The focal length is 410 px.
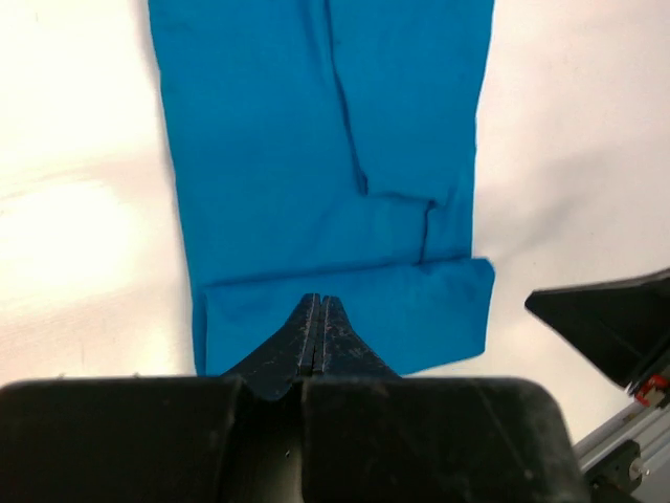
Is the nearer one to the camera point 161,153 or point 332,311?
point 332,311

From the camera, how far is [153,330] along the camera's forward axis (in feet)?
0.856

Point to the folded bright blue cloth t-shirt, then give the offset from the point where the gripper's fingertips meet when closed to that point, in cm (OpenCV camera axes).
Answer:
(314, 158), offset (-1.0, -8.5, 13.6)

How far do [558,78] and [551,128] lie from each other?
47 millimetres

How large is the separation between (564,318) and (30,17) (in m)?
0.362

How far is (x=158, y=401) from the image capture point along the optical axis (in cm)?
3.3

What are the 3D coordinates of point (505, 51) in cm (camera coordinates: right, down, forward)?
(14.6, -17.9, 35.4)

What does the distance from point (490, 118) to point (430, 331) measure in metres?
0.193

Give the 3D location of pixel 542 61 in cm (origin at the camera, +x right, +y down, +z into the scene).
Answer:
(19.0, -18.1, 37.5)

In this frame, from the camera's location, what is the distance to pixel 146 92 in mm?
240

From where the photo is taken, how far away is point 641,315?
0.798ft

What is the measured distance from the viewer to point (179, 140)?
24.9 cm

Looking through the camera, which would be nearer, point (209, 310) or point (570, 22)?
point (209, 310)

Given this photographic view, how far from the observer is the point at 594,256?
44.9 centimetres

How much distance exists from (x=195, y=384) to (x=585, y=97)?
487 mm

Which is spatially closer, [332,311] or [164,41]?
[332,311]

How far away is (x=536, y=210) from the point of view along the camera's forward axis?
39.8 centimetres

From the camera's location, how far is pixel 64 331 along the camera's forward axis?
240 millimetres
